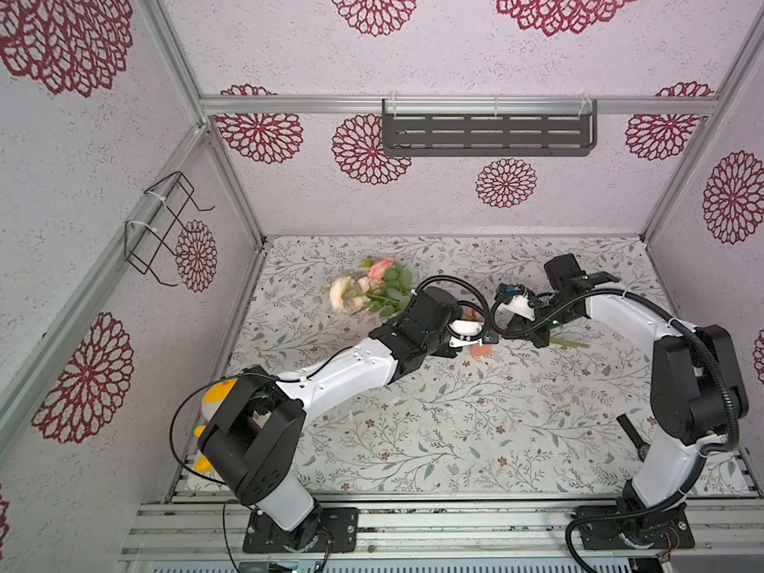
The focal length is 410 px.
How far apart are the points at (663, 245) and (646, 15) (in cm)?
65.0
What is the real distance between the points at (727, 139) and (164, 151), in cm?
124.6
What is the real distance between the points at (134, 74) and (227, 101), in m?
0.192
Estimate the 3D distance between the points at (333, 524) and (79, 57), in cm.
88.8
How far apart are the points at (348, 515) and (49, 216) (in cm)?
68.5
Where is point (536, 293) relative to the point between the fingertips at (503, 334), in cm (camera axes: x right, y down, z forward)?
5.4, -9.5, -8.3
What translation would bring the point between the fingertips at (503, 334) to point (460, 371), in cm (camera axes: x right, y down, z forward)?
-9.2, 9.3, 4.7
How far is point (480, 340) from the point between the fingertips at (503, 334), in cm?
18.9
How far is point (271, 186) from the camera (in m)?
1.137
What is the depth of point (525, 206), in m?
1.212
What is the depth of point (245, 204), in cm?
115.9
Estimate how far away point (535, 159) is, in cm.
109.1
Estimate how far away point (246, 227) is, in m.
1.207
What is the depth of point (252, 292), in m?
1.127
